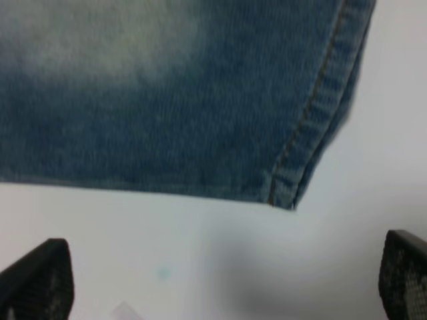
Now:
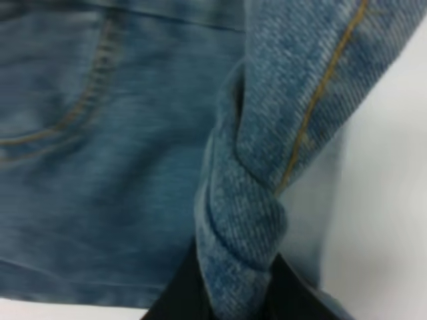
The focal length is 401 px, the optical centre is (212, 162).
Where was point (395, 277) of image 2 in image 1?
out of view
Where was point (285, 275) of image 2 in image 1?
on the gripper
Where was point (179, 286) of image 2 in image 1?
on the gripper
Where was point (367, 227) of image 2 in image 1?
out of view
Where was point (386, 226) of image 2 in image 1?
out of view
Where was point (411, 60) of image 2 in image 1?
out of view
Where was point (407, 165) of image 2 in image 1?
out of view
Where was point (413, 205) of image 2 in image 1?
out of view
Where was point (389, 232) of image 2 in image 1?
out of view
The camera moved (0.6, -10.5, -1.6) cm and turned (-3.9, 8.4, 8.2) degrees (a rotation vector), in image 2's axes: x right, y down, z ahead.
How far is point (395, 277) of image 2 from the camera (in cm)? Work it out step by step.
Match in image 1: out of view, so can't triangulate
Depth by eye ≈ 31.2 cm
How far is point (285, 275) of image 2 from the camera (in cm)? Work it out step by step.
Match in image 1: it moves with the camera, so can't triangulate
Depth by eye ≈ 9.2 cm
